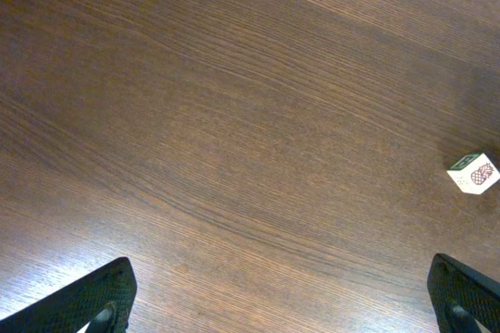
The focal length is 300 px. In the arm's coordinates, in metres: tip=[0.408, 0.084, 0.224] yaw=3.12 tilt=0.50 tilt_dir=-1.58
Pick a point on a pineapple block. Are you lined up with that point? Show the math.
Pineapple block: pixel (473, 172)
Spot straight below the gripper: (285, 207)
Error right in the image: about 0.188 m
Error up in the image: about 0.038 m
Image right, in the arm's axes = (cos(yaw), sin(yaw)) = (cos(3.12), sin(3.12)) = (-1.000, 0.022)
Image up, in the arm's axes = (-sin(yaw), cos(yaw)) = (-0.022, -1.000)
Move = error right * image right + error up * image up = 0.188 * (-1.000, 0.022) + 0.038 * (-0.022, -1.000) = (-0.189, -0.034) m
New position = tip + move = (0.408, 0.084) + (-0.189, -0.034) = (0.219, 0.050) m
Distance to move = sqrt((-0.189)^2 + (-0.034)^2) = 0.192 m
Lined up (within 0.02 m)? 0.192 >= 0.02, so no
